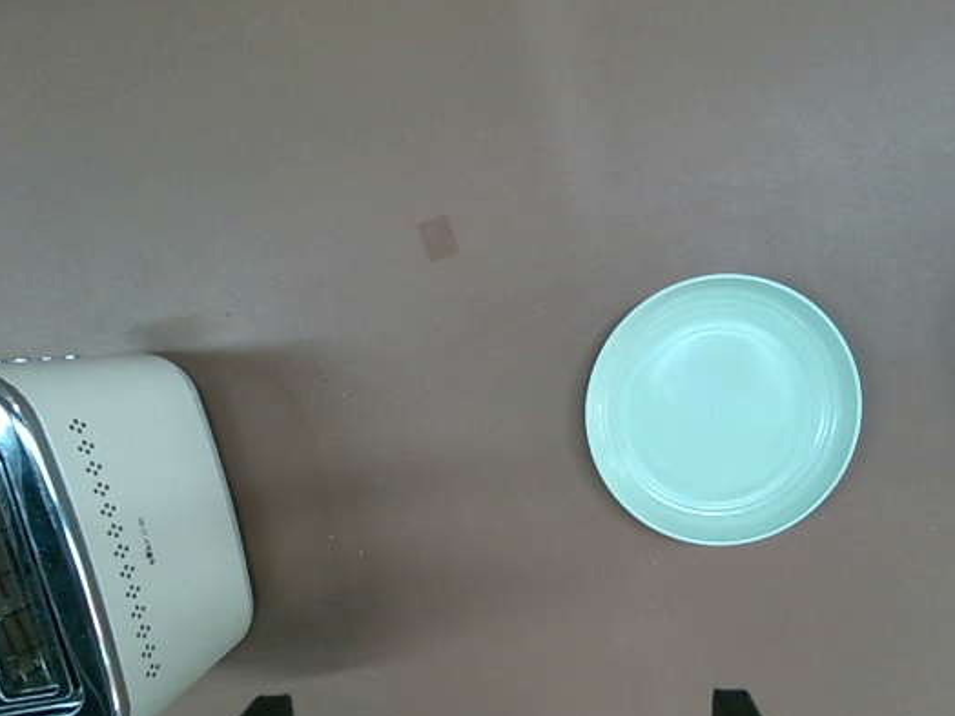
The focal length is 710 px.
Question: Which side of centre would the toaster appear on in a copy of this photo wrongly mirrored left-to-right twice, right or left?
Answer: left

Question: To tow the mint-green plate at (722,388) closer to the centre of the photo, which side of it should the rope be tied to, right or left?
Answer: left

Question: If every pixel's x were replaced by width minus x, which side would the mint-green plate at (722,388) land on, right or left?
Answer: left

